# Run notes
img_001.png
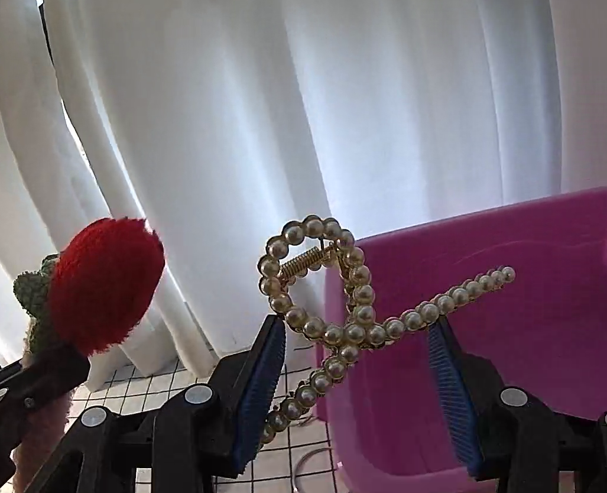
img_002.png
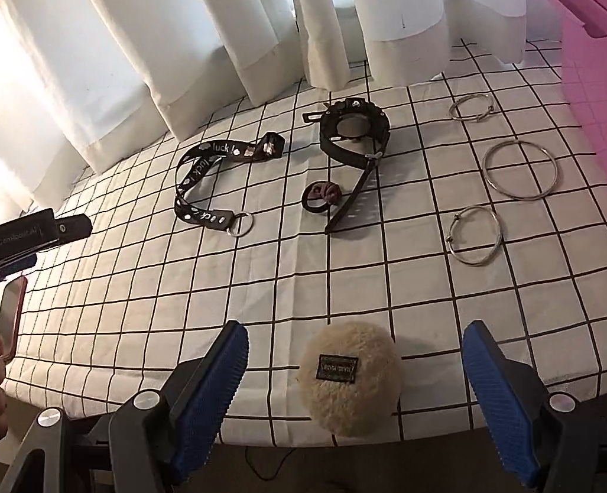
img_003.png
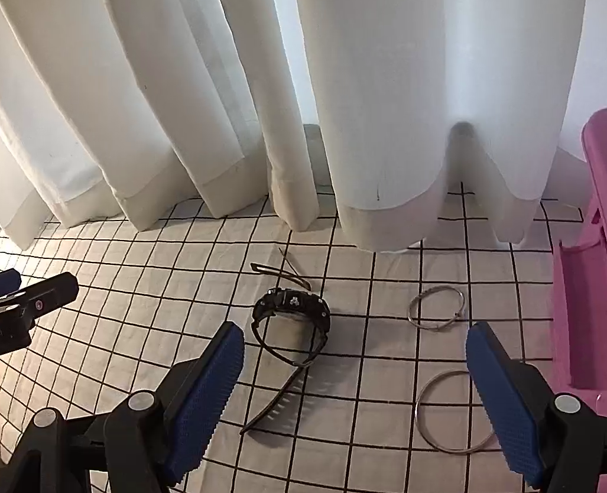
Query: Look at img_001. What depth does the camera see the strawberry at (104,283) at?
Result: It's about 12.7 cm away.
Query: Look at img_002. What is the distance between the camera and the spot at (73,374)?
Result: Approximately 34.6 cm.
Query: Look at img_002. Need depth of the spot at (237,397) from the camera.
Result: It's roughly 26.3 cm from the lens.
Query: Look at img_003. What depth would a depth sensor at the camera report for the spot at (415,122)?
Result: Roughly 25.1 cm from the viewpoint.
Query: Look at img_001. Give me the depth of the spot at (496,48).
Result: The spot at (496,48) sits about 32.2 cm away.
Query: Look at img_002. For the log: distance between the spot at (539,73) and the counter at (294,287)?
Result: The distance is about 36.8 cm.
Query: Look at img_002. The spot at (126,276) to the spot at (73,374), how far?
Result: Around 13.8 cm.
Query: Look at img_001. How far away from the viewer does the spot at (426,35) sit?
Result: It's 29.5 cm away.
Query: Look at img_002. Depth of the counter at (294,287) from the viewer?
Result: It's about 29.7 cm away.
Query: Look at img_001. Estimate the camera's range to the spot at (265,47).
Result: I'd estimate 31.6 cm.
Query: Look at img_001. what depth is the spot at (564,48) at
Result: 25.6 cm from the camera.
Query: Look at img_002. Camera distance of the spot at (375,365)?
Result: It's 20.2 cm away.
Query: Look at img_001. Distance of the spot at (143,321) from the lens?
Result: It's 50.5 cm away.
